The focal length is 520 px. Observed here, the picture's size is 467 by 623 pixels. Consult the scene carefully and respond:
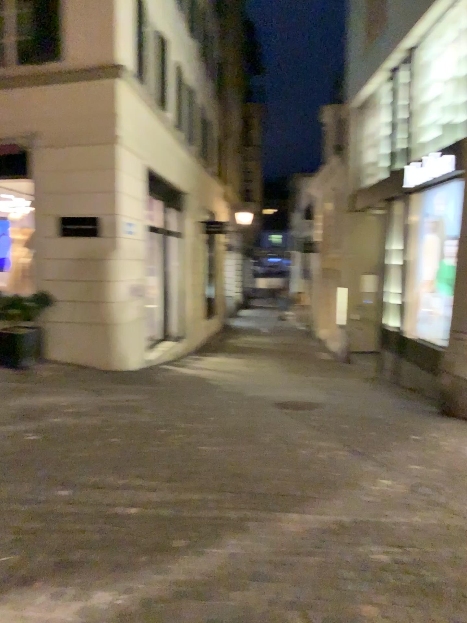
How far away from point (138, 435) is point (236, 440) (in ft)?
3.05

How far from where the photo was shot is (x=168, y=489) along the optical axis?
361 centimetres

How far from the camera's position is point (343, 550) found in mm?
2771

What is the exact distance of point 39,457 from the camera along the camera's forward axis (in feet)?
13.8

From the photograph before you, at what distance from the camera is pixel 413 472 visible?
4.18 meters

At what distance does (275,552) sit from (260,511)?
55 centimetres

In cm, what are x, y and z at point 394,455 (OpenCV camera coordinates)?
(144, 134, 461)

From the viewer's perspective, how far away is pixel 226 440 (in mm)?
4945

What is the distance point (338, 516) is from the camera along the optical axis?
10.6 ft

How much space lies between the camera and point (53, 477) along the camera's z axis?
12.3 ft

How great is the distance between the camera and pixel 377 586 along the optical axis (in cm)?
243

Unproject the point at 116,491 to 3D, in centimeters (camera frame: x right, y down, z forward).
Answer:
(-79, 127, 352)

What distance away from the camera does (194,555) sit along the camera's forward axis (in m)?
2.65

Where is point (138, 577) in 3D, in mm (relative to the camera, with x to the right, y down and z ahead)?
(-440, 1274, 2428)
